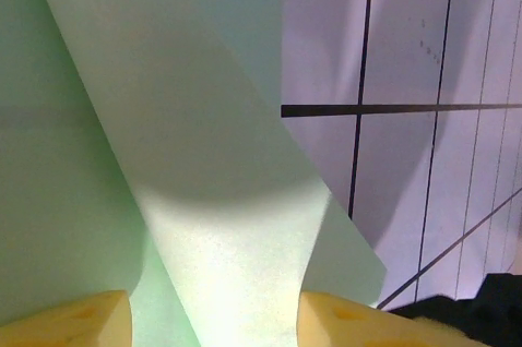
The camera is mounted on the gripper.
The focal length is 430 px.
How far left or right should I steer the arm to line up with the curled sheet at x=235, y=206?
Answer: 0.2 inches right
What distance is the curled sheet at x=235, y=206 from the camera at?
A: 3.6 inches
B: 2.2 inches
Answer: A
